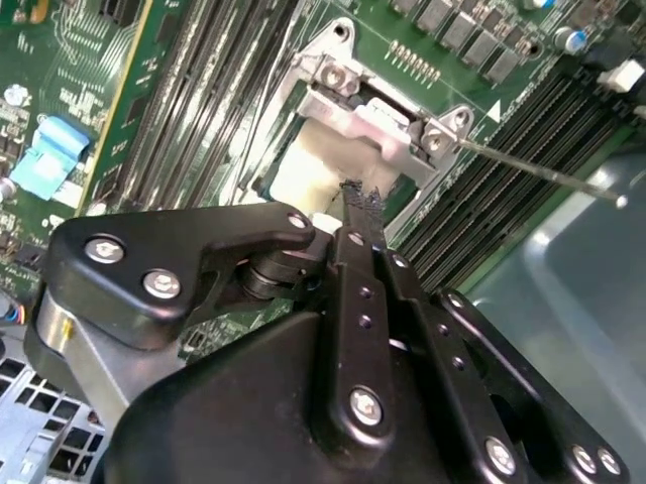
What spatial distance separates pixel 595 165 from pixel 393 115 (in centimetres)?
9.0

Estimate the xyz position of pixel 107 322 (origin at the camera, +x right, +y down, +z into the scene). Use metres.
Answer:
(-0.036, 0.014, 0.067)

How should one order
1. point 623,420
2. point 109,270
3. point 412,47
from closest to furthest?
1. point 109,270
2. point 623,420
3. point 412,47

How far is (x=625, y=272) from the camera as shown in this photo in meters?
0.140

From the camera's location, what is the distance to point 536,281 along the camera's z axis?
0.171m

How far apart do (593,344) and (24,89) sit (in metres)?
0.226

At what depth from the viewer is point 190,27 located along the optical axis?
0.136m

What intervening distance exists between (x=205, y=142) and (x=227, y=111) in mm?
16

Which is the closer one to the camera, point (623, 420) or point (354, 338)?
point (354, 338)

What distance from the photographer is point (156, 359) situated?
0.070 meters

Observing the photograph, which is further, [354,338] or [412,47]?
[412,47]

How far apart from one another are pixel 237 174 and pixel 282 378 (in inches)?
4.41

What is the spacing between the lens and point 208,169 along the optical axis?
0.539ft

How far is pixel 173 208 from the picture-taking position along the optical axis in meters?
0.173

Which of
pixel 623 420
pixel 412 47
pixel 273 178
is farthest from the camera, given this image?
pixel 273 178

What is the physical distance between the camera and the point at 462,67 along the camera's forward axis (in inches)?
5.69

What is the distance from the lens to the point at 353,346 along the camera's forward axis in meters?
0.074

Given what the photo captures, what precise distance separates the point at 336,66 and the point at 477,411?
0.383ft

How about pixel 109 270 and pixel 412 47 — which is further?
pixel 412 47

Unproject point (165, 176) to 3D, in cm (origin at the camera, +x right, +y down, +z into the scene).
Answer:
(-6.5, -2.6, 16.5)

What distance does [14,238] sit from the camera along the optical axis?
18.6 centimetres

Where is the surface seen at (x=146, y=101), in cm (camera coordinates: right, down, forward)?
(-6.3, -5.0, 14.3)

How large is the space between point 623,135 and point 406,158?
8.7 centimetres
